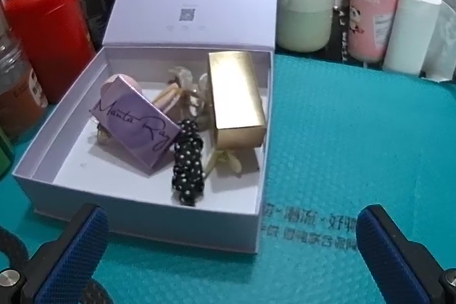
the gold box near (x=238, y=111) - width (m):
0.045
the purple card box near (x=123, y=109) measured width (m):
0.052
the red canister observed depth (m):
0.350
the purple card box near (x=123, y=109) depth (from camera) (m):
0.329
